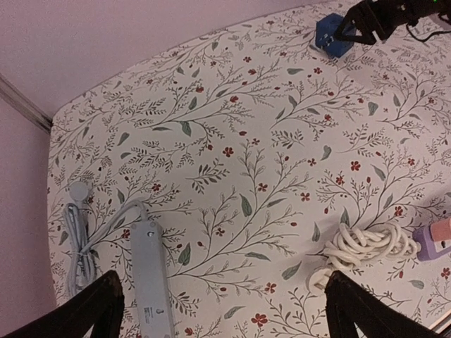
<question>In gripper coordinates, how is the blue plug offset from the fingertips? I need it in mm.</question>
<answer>The gripper-frame move from the fingertips to the blue plug is 188 millimetres to the right, 168 millimetres up and 369 millimetres forward.</answer>
